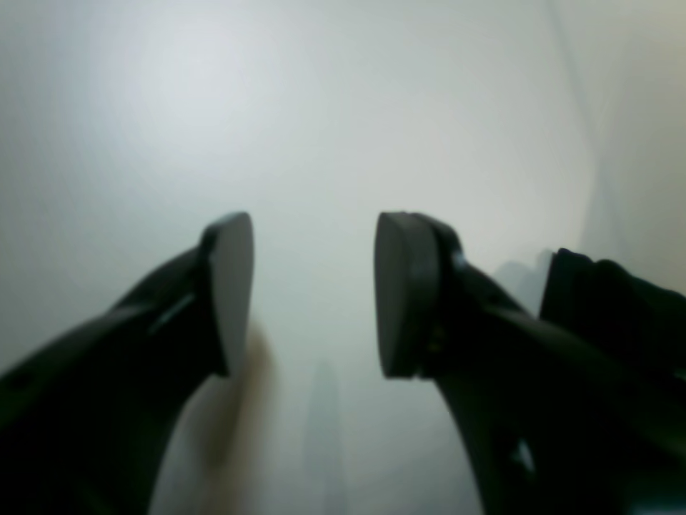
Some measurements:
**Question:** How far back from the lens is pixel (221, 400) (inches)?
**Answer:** about 6.5 in

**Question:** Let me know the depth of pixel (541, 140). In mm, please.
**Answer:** about 280 mm

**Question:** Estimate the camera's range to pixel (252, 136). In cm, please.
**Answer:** about 17.1 cm

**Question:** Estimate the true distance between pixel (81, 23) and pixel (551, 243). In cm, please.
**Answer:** about 29.7 cm

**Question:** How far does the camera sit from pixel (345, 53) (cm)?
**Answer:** about 19.5 cm

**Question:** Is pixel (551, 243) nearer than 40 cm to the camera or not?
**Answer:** yes

